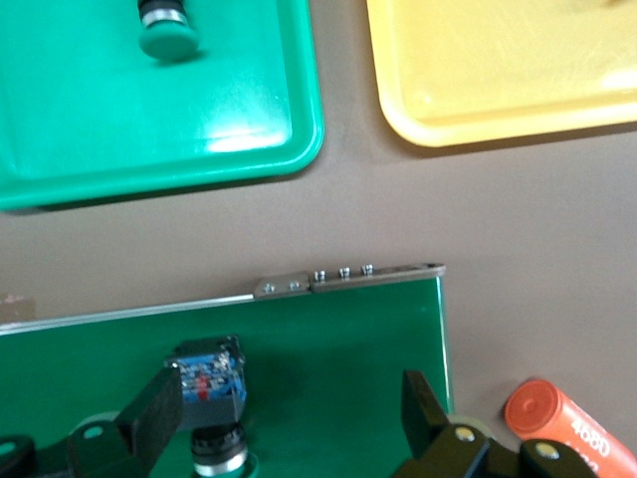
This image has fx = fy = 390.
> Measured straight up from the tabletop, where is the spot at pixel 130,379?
2.7 inches
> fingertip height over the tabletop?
5.1 inches
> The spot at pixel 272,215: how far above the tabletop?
0.0 inches
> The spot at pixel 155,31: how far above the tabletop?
1.2 inches
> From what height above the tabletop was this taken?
11.3 inches
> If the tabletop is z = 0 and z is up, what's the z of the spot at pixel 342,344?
2.6 inches
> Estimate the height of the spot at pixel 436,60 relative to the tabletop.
0.0 inches
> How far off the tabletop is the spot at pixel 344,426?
2.7 inches
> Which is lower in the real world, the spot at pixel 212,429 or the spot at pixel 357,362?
The spot at pixel 357,362
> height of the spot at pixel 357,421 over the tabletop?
2.7 inches
